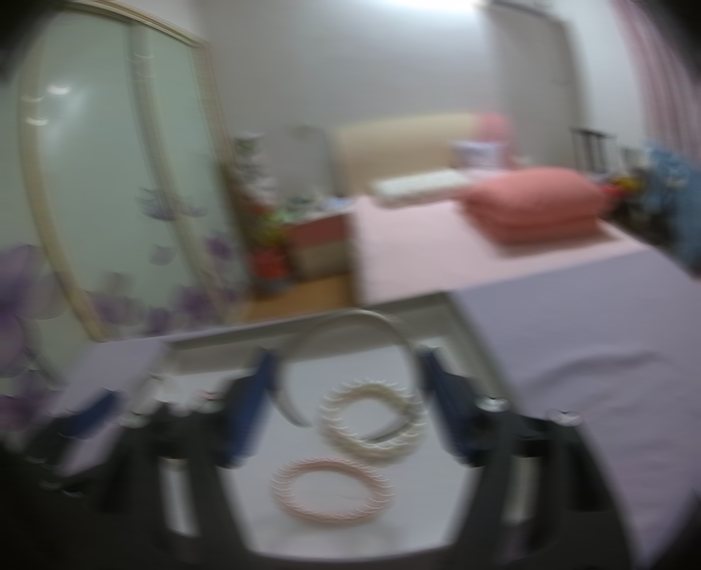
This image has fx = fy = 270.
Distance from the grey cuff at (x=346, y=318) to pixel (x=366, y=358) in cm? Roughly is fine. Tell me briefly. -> roughly 12 cm
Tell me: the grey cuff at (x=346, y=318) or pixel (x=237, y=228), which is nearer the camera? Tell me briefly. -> It's the grey cuff at (x=346, y=318).
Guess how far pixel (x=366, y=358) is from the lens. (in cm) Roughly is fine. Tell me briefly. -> It's 24 cm away.
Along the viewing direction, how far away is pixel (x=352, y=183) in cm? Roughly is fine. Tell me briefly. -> Roughly 194 cm.
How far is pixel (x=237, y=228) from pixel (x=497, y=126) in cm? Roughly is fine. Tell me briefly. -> Somewhere around 228 cm.
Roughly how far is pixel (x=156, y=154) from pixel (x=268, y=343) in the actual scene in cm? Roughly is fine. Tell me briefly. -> Estimated: 144 cm.
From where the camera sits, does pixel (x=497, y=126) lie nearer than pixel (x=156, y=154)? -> No
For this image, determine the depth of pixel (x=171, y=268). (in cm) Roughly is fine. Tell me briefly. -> Maybe 118 cm.
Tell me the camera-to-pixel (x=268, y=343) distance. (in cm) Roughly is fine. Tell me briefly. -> Roughly 26 cm.
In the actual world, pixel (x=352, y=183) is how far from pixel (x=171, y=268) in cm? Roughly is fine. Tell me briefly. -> roughly 139 cm
